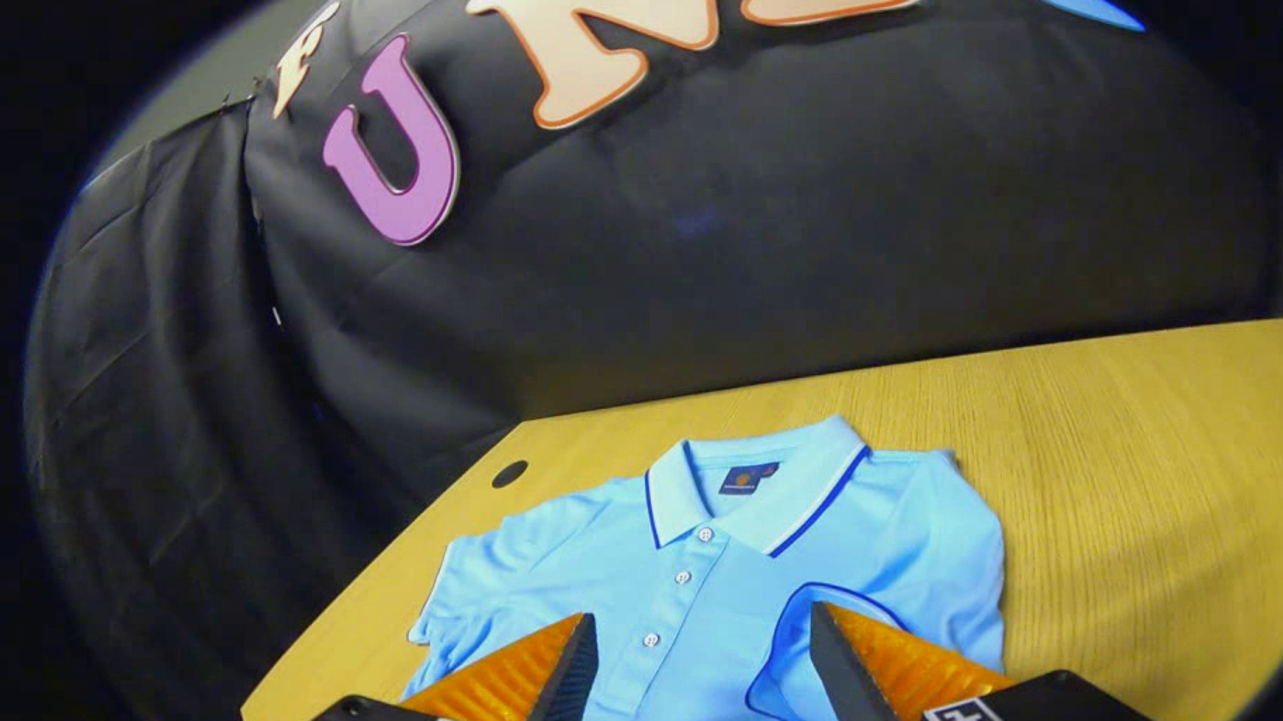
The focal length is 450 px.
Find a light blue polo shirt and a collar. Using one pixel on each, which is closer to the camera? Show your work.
Light blue polo shirt: at (734, 541), depth: about 27.0 cm
Collar: at (815, 450), depth: about 31.2 cm
Comparison: 27.0 < 31.2
Answer: light blue polo shirt
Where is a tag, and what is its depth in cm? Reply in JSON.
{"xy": [741, 478], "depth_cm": 33.3}
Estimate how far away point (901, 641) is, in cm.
10.7
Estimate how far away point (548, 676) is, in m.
0.096
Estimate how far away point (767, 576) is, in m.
0.238
